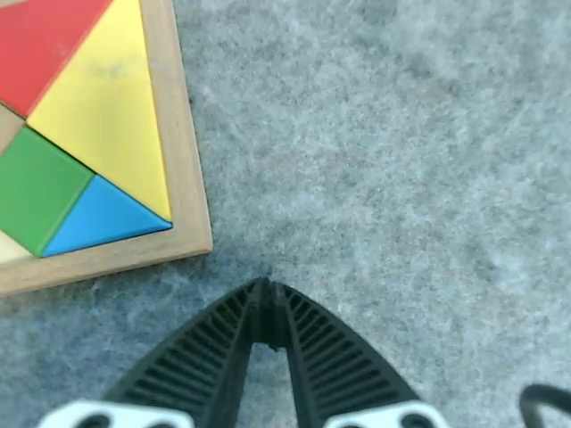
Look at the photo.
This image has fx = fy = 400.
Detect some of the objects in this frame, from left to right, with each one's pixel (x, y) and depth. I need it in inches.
- yellow triangle block: [11, 251], 5.6 in
- red triangle block: [38, 37], 5.9 in
- green square block: [40, 183], 5.5 in
- yellow triangle block: [99, 110], 5.6 in
- wooden tangram tray: [100, 168], 5.4 in
- blue triangle block: [103, 213], 5.4 in

